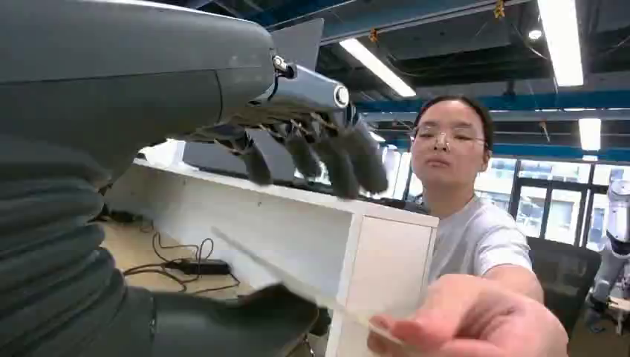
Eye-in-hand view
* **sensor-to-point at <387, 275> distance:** 16.5in
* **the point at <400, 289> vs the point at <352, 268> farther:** The point at <400, 289>
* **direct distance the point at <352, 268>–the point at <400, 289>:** 4.2in
